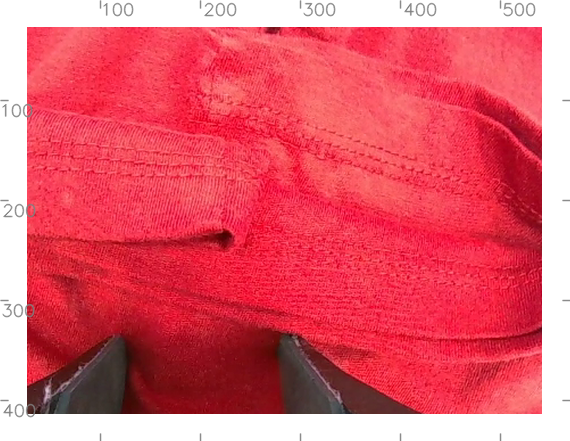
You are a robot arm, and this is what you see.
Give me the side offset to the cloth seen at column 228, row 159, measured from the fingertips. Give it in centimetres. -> Right 0.8 cm
